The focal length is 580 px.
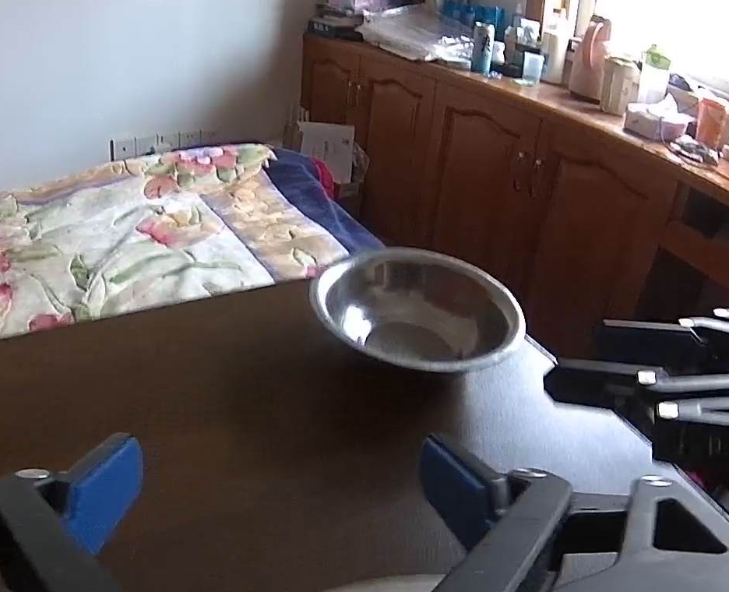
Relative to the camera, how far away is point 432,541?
0.828ft

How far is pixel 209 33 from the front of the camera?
187.9 centimetres

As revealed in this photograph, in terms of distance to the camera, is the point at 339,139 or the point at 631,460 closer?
the point at 631,460

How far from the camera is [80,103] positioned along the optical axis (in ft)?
5.696

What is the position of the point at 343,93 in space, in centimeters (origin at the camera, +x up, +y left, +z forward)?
(71.1, 6.3, 196.6)

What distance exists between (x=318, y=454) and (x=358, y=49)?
1.782 m

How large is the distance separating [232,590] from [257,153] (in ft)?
4.054

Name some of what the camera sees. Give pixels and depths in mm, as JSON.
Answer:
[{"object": "dark wooden table", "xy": [44, 430], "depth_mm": 268}, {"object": "steel bowl", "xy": [419, 308], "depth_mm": 403}]

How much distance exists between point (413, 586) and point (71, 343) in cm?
25.0

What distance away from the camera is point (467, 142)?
155.0 cm

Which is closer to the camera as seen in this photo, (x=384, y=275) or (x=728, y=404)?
(x=728, y=404)

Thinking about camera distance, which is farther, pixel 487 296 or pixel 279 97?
pixel 279 97

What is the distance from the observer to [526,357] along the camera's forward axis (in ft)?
1.287

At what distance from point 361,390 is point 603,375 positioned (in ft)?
0.506

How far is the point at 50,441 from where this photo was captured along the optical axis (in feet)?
0.860

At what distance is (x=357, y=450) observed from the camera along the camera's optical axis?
11.66 inches

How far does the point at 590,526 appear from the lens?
0.296ft

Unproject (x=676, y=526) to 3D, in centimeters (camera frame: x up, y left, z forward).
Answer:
(-3.8, -5.5, 8.4)
